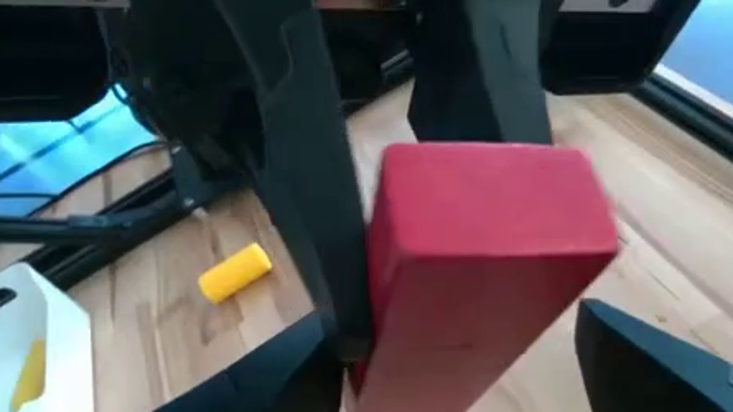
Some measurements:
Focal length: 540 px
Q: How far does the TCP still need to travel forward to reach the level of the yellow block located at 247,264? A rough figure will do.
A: 35 cm
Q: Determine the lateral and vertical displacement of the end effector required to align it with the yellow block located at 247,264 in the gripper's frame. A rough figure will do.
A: 17 cm left, then 15 cm down
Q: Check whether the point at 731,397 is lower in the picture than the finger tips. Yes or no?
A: yes
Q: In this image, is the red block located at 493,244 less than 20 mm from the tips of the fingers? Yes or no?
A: no
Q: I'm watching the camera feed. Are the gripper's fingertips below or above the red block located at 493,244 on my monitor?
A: below
